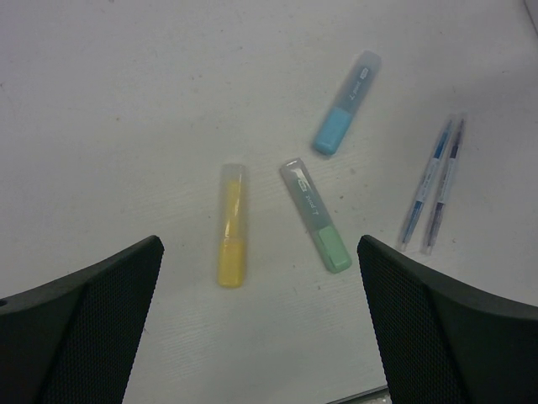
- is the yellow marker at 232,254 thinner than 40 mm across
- Yes.
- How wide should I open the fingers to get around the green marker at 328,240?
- ~24 mm.
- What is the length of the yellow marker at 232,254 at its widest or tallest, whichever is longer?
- ~119 mm.
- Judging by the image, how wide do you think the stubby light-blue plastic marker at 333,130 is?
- ~25 mm.
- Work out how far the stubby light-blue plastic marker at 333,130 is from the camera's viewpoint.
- ~319 mm.
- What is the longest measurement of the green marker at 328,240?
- ~117 mm.
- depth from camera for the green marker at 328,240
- ~311 mm.
